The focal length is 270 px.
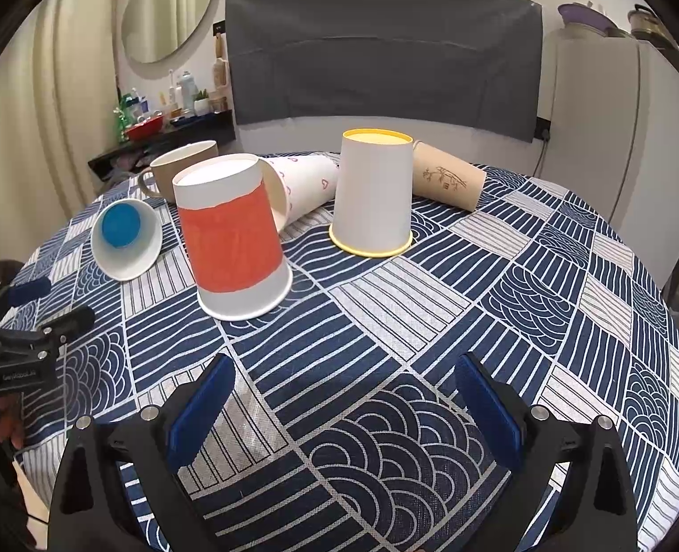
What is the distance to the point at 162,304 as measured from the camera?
18.5cm

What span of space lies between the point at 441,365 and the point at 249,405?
0.11 meters

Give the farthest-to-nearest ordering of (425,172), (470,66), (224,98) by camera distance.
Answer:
(224,98)
(470,66)
(425,172)

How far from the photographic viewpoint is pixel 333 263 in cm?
21.7

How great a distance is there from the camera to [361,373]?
144 millimetres

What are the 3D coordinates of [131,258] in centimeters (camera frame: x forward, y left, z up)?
(22.9, 22.1, 1.9)

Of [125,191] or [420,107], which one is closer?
[125,191]

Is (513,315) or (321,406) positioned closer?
(321,406)

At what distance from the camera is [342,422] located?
0.399 feet

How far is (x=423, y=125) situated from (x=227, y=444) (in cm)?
101.8

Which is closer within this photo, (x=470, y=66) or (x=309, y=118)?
(x=470, y=66)

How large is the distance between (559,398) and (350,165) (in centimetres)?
21.6

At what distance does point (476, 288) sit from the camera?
7.61 inches

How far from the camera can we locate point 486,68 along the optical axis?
25.06 inches

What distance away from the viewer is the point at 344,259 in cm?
22.2

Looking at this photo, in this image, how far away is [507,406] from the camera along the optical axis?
67 millimetres

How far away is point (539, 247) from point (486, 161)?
31.96 inches

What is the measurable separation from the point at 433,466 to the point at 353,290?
12.7 centimetres

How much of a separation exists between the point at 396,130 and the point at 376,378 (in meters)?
0.94

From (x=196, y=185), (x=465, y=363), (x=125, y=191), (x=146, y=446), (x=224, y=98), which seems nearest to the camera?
(x=146, y=446)

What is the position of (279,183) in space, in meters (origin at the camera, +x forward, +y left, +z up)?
(0.214, 0.050, 0.077)

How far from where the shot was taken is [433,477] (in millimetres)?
96

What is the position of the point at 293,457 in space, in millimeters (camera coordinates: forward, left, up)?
(107, 22, -85)
